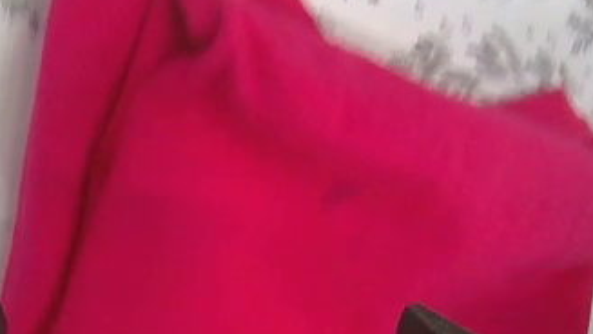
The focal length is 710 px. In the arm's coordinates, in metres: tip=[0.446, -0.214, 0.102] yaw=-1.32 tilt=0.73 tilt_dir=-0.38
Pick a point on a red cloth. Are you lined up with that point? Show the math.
Red cloth: at (245, 193)
Going straight down, the gripper lands at: (101, 240)
Offset right in the picture: about 0.044 m
Offset up in the picture: about 0.009 m
Picture right, in the arm's axes = (cos(yaw), sin(yaw)) = (cos(-1.32), sin(-1.32)) = (0.248, -0.969)
Picture up, in the arm's axes = (-sin(yaw), cos(yaw)) = (0.969, 0.248)
Move = offset right * picture right + offset up * picture up = 0.044 * (0.248, -0.969) + 0.009 * (0.969, 0.248) = (0.020, -0.040) m
Target = tip + move = (0.446, -0.214) + (0.020, -0.040) = (0.466, -0.254) m
Distance to move = sqrt(0.020^2 + (-0.040)^2) = 0.045 m
Lined up (within 0.02 m)? 0.045 >= 0.02, so no
